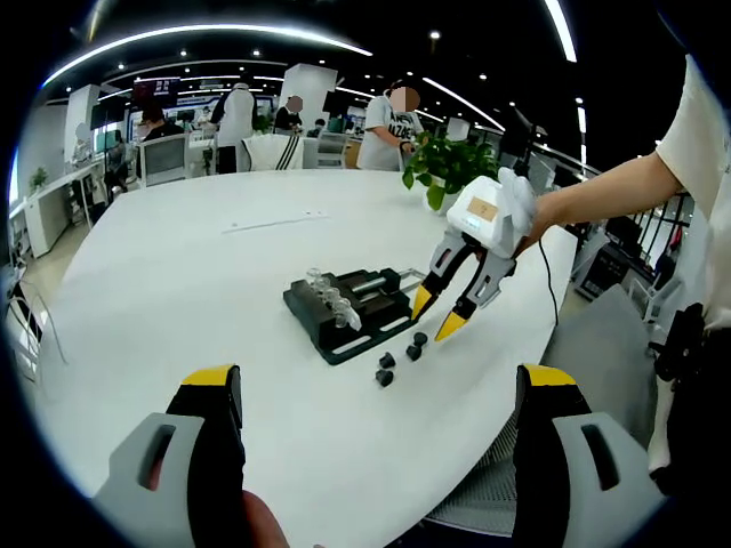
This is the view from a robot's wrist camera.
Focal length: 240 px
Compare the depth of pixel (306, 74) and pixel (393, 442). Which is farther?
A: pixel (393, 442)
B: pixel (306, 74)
B: pixel (306, 74)
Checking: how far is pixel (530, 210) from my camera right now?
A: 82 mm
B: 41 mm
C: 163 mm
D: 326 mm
C: 163 mm
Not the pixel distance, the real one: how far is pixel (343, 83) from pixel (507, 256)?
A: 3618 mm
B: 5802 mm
B: 5802 mm
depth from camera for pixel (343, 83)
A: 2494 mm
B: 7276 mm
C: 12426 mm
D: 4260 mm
D: 4260 mm
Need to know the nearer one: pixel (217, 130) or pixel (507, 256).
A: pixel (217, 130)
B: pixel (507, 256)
B: pixel (507, 256)
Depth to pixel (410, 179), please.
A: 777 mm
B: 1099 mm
A: 777 mm
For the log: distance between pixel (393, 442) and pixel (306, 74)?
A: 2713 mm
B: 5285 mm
B: 5285 mm
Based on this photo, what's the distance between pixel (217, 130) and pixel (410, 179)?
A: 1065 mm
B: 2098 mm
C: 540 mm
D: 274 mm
B: 2098 mm
